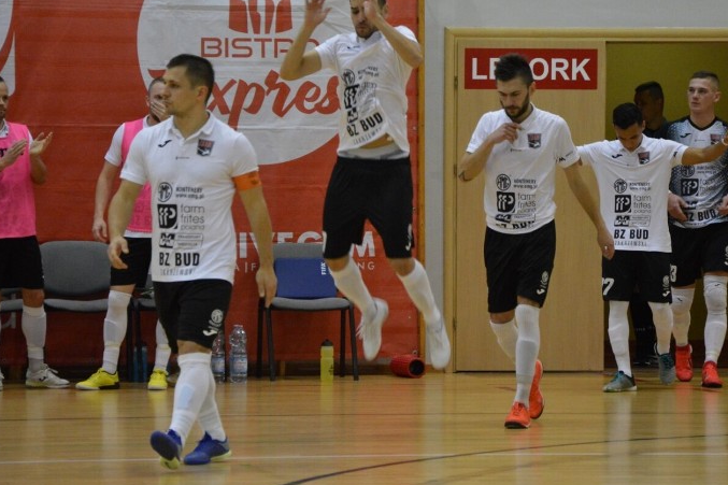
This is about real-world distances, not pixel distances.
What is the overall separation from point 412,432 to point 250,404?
3167mm

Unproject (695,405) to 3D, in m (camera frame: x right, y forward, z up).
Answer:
(2.16, 15.23, -1.06)

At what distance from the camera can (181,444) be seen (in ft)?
32.0

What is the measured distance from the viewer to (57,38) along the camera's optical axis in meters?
19.7

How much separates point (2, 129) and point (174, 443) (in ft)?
28.2

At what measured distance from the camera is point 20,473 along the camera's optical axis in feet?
32.8

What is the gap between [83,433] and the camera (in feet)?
41.2

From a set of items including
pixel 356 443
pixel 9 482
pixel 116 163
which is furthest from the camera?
pixel 116 163

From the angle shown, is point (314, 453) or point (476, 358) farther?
point (476, 358)

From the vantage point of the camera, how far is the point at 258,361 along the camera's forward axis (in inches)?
764

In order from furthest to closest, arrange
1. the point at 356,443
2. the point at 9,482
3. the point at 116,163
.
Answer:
the point at 116,163 > the point at 356,443 > the point at 9,482

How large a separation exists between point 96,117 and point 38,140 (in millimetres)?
1618

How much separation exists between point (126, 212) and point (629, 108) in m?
7.52

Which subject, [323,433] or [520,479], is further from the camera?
[323,433]

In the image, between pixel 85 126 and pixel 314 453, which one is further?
pixel 85 126

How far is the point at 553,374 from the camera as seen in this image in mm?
20140

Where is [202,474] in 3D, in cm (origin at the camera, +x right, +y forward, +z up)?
(-68, 984, -98)

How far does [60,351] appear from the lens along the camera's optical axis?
774 inches

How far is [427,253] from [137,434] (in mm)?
8227

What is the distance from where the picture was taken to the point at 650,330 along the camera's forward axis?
22.7m

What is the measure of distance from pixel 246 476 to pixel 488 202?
3712mm

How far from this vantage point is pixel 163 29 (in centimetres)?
1986

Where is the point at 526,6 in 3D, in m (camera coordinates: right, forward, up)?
(1.42, 20.48, 2.06)
